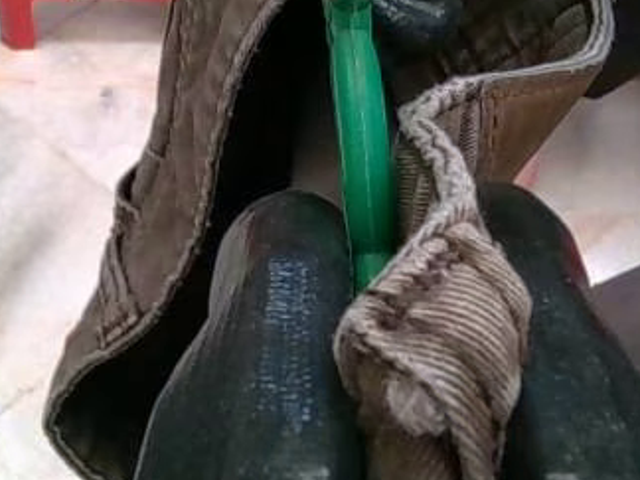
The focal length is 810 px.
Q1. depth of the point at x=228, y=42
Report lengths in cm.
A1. 10.7 centimetres

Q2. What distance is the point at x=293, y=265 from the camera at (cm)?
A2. 7.1 centimetres

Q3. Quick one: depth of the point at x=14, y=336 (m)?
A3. 0.945 metres

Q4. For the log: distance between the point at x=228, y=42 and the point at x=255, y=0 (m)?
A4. 0.008 metres

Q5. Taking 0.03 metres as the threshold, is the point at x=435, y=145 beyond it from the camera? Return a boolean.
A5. true

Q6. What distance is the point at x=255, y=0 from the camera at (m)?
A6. 0.102 metres

